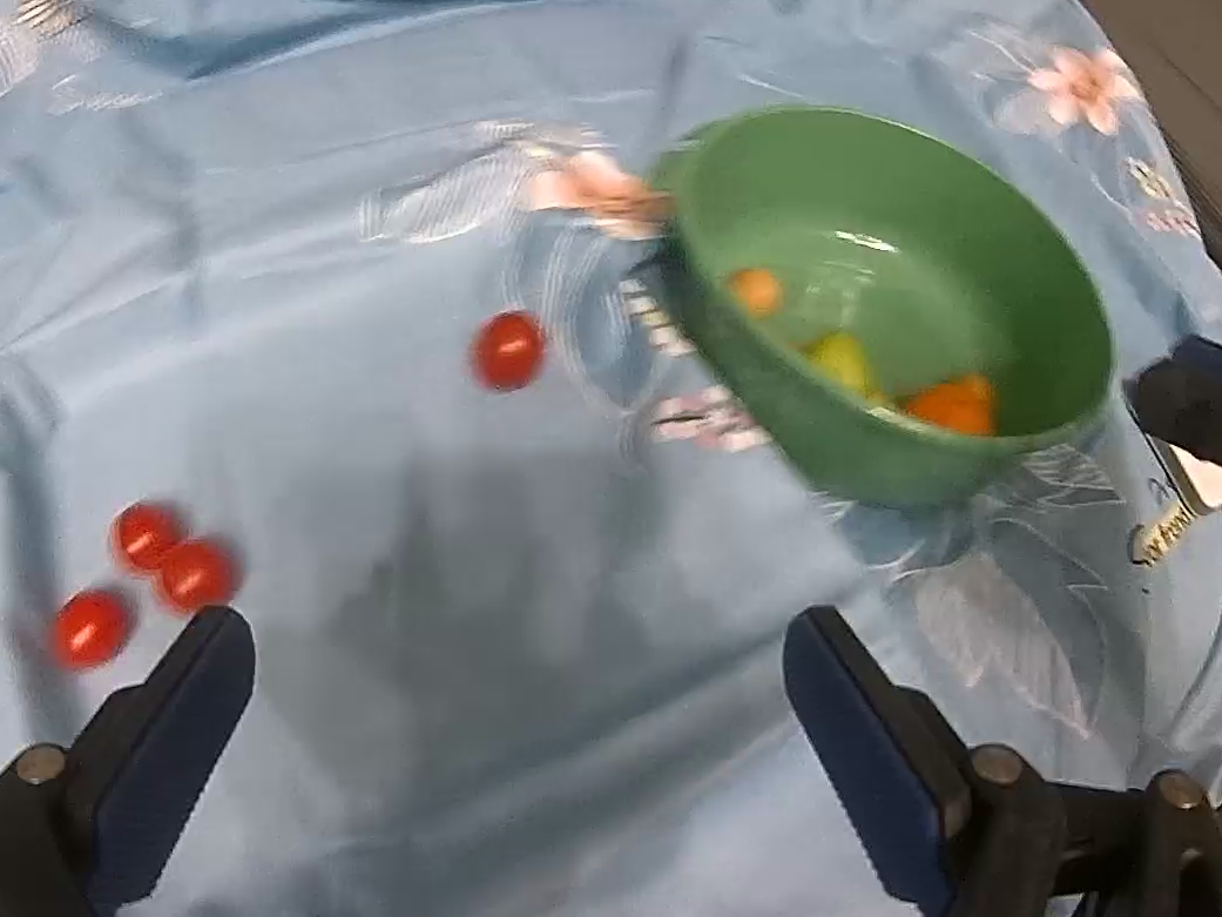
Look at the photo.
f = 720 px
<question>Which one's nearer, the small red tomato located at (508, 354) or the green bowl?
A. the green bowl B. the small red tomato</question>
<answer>B. the small red tomato</answer>
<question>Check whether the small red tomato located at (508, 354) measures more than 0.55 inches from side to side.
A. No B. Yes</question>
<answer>B. Yes</answer>
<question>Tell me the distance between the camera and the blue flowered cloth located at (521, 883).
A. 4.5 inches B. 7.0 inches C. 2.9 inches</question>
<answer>B. 7.0 inches</answer>
